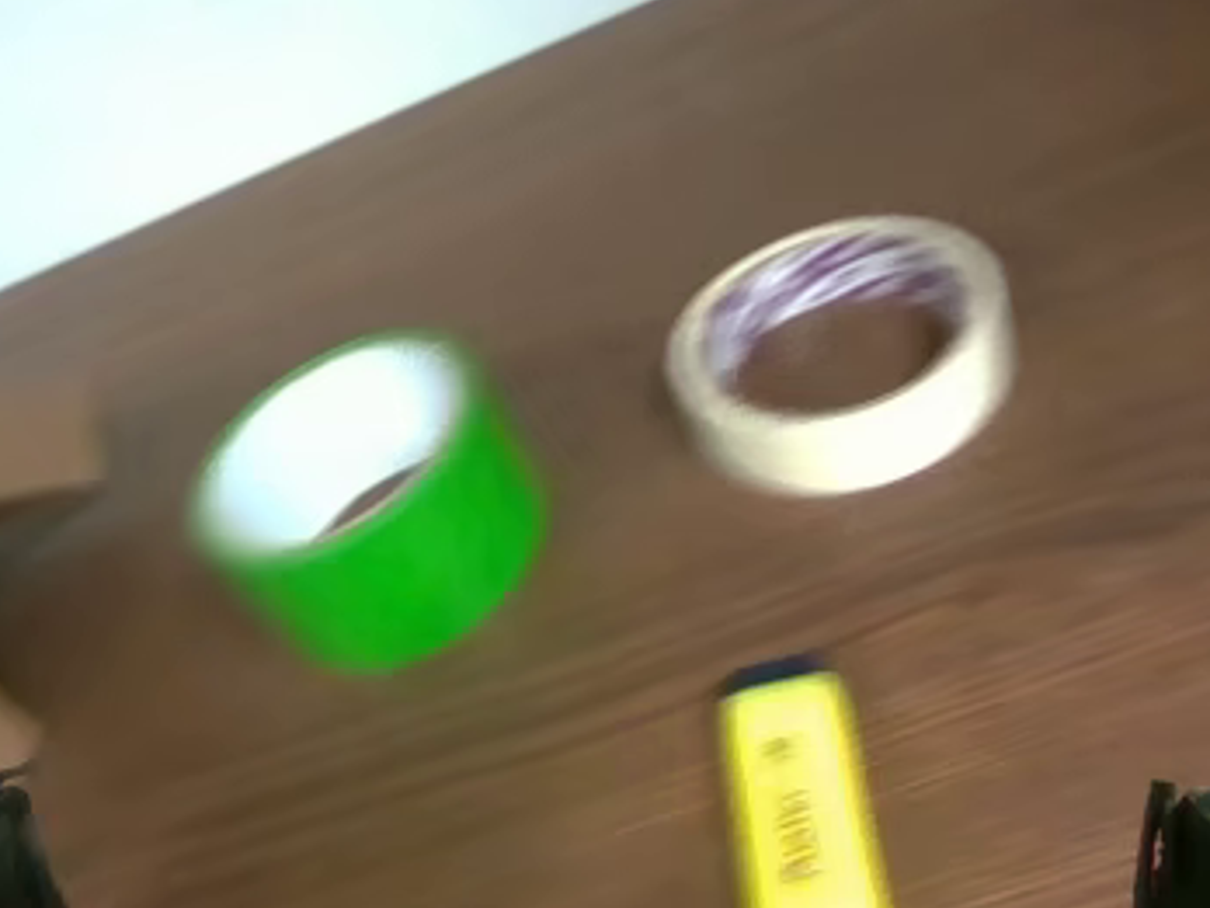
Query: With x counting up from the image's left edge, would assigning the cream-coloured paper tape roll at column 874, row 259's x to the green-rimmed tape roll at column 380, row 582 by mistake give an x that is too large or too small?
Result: too large
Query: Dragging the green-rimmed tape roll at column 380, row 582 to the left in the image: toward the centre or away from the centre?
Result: away from the centre
